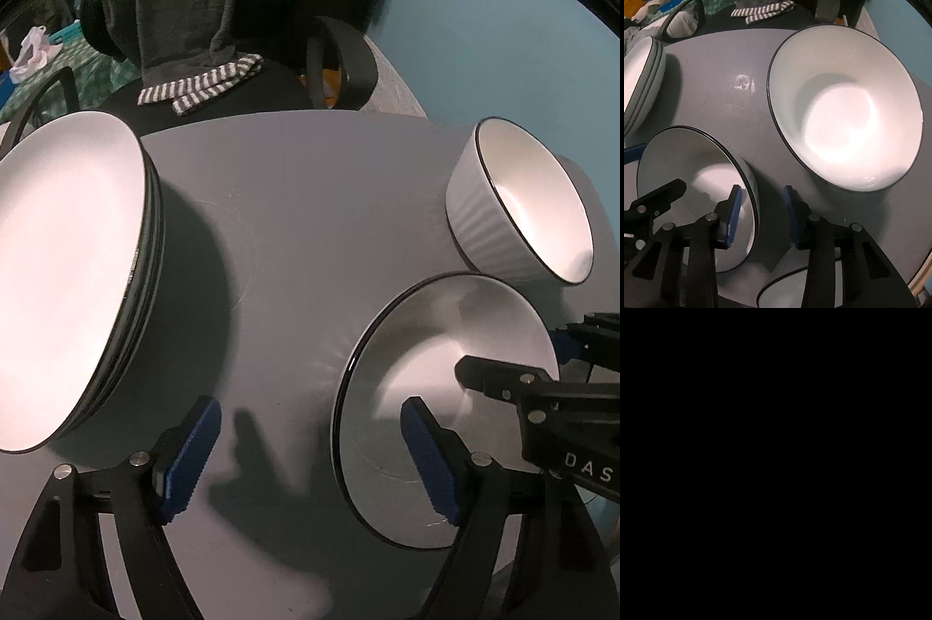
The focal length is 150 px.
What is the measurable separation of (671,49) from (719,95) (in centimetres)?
15.7

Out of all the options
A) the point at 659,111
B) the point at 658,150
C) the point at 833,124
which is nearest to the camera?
the point at 658,150

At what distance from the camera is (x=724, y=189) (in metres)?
0.128

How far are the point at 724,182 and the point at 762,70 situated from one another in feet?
0.385

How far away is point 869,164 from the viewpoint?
91 mm

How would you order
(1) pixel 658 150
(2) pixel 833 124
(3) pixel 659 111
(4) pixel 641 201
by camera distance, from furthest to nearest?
(3) pixel 659 111
(2) pixel 833 124
(1) pixel 658 150
(4) pixel 641 201

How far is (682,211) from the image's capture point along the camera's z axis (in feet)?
0.403

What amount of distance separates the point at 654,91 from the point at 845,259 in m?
0.233

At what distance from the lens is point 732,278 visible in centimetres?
13.3

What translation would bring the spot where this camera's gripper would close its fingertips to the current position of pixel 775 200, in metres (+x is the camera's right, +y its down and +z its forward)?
(0.012, 0.006, 0.002)

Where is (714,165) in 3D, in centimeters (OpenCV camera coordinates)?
(-5.9, 1.1, 12.7)

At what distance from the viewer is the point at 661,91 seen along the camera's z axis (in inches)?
5.69

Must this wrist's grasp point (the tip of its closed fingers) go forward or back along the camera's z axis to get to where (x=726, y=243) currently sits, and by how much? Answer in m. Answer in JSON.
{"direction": "back", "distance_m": 0.069}

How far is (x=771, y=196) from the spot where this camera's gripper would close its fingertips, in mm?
9

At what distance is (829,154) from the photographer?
0.388 ft

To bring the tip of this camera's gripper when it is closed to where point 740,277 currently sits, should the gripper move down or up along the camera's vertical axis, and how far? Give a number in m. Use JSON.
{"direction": "down", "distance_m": 0.121}

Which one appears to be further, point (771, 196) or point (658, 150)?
point (771, 196)

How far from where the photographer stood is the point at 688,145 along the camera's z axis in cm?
10.2

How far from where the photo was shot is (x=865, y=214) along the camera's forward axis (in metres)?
0.122

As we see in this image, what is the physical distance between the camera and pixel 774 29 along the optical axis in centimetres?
13.1

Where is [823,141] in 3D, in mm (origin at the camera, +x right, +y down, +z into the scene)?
(39, -10, 120)

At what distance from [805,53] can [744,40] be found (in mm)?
101

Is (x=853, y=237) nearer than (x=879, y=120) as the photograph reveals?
Yes

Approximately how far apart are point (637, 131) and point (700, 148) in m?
0.161

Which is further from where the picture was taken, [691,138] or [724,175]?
[724,175]

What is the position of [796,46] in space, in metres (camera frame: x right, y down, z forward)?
(0.014, -0.071, 0.077)

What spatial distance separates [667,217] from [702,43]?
0.226 meters
